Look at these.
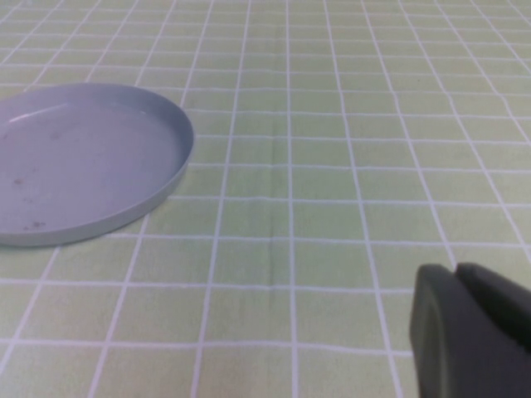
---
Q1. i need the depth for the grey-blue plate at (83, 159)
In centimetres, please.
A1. 42.4 cm

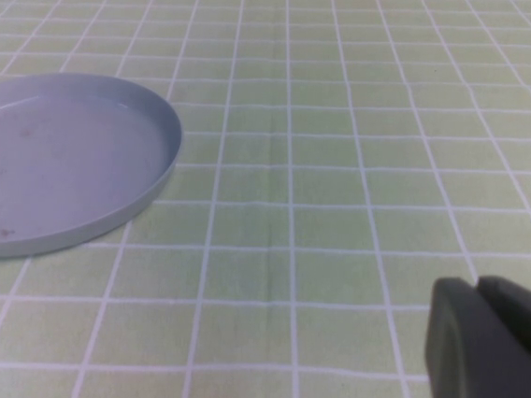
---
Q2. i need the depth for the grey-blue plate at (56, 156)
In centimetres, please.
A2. 42.6 cm

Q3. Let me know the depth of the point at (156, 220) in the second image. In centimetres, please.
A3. 37.1 cm

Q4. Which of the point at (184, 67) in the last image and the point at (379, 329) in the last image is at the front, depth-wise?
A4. The point at (379, 329) in the last image

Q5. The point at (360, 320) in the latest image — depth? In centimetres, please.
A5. 30.7 cm

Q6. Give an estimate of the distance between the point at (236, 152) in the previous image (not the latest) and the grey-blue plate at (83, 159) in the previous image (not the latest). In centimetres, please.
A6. 12.8 cm

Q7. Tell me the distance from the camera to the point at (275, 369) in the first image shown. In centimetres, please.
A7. 27.2 cm

